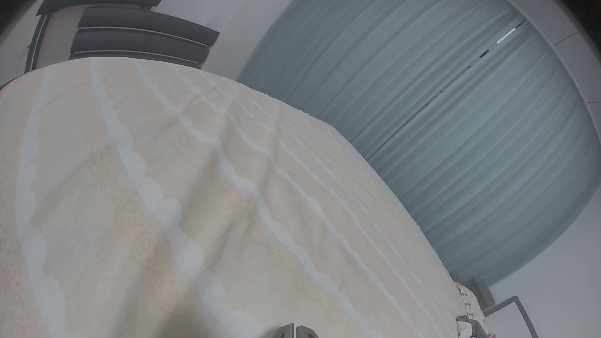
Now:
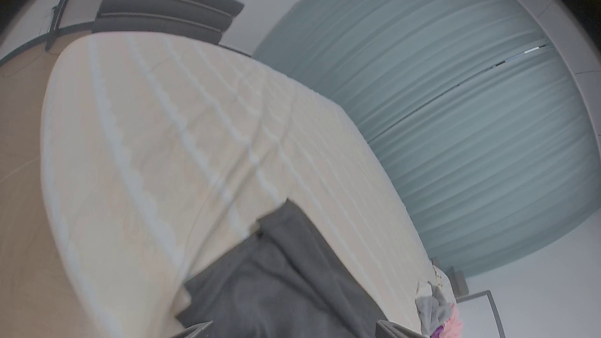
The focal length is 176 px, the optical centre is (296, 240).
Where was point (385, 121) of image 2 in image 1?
[381, 135]
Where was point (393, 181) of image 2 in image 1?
[400, 198]
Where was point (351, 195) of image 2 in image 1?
[381, 248]
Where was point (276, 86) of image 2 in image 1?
[253, 103]
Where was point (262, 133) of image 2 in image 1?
[217, 181]
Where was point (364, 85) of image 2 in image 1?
[354, 100]
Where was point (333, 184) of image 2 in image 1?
[357, 243]
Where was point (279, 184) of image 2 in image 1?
[262, 310]
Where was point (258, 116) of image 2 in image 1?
[213, 148]
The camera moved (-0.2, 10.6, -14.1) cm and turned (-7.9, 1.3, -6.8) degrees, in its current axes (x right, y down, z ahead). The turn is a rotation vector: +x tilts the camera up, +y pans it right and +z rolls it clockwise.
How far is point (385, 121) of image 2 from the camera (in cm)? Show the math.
In image 1: (381, 135)
Lens distortion: too large to triangulate
Estimated depth ~ 122.2 cm
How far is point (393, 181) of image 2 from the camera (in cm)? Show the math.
In image 1: (400, 198)
Lens distortion: too large to triangulate
Estimated depth ~ 141.8 cm
